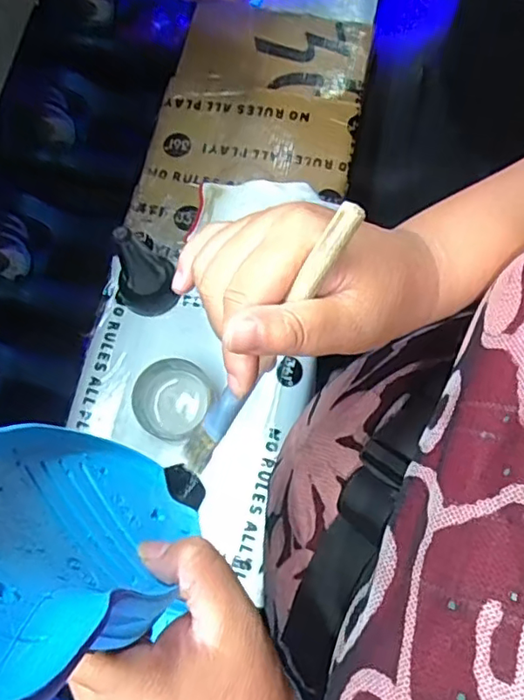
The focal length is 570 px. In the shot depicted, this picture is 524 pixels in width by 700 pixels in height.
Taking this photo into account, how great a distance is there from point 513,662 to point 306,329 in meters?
0.129

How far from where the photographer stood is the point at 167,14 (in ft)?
3.132

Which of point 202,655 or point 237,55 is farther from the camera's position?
point 237,55

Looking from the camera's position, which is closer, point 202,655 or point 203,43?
point 202,655

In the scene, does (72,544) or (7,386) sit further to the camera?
(7,386)

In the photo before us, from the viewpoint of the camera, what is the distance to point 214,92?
0.751 metres

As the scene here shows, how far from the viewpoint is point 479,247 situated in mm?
277

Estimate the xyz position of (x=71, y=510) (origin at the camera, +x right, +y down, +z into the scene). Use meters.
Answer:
(-0.078, 0.066, 0.235)

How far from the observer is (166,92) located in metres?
0.760

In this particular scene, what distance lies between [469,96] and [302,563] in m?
0.653

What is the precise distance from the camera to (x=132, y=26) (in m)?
1.024

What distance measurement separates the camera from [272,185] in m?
0.690

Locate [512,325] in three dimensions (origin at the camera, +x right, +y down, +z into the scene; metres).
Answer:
(0.101, -0.010, 0.232)

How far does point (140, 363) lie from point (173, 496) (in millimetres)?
360

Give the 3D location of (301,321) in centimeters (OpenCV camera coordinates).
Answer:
(1.6, -1.1, 22.9)

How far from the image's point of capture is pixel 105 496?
264mm

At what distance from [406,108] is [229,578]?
746mm

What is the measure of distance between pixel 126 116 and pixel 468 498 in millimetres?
793

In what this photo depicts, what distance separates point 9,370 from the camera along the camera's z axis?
701 mm

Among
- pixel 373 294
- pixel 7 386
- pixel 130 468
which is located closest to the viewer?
pixel 373 294

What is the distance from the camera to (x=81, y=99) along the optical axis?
0.795 meters

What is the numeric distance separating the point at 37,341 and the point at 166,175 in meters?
0.264

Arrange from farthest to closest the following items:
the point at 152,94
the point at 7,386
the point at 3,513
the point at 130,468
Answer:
the point at 152,94 > the point at 7,386 > the point at 130,468 > the point at 3,513
